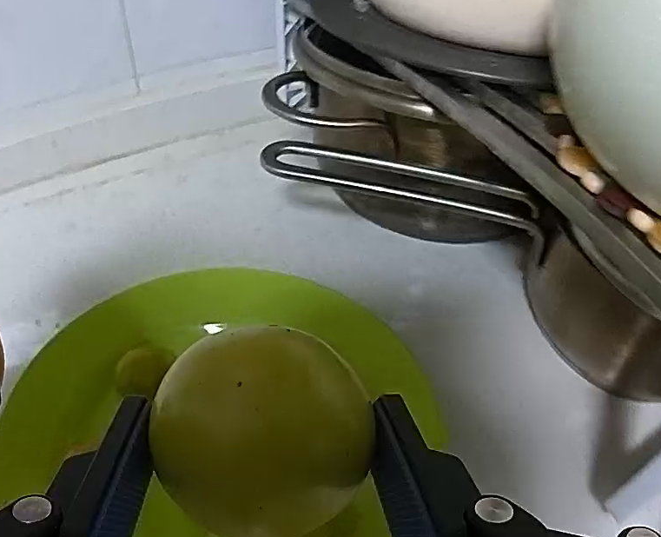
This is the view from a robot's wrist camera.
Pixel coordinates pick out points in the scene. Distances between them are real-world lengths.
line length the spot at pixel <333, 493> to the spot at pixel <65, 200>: 14 inches
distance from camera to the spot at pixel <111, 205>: 15 inches
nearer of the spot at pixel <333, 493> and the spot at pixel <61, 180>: the spot at pixel <333, 493>
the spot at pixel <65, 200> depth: 15 inches
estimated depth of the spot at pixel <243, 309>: 12 inches
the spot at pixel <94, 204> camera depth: 15 inches
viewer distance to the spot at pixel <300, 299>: 12 inches
